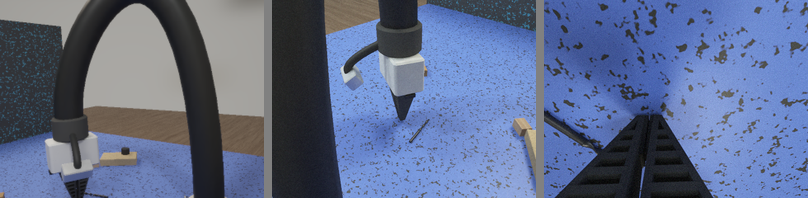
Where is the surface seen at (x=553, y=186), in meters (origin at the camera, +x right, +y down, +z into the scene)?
(-0.102, 0.073, 0.162)

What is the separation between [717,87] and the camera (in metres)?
0.109

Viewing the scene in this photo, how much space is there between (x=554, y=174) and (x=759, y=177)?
0.161 m

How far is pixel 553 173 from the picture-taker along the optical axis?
15.2 centimetres

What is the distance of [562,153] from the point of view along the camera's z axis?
0.458ft

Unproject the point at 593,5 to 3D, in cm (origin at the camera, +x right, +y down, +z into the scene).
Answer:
(-3.7, -4.1, 8.6)

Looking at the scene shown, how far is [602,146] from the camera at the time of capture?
0.136m

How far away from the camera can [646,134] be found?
4.14 inches

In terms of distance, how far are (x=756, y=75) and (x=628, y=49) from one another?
69mm

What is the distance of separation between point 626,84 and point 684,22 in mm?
45

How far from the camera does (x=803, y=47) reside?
0.097 m

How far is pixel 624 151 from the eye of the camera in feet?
0.300

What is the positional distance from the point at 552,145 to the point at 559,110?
34 millimetres

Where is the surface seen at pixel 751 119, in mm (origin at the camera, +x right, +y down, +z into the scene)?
(47, 13, 122)

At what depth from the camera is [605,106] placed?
117 millimetres

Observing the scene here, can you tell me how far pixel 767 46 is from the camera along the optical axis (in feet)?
0.316
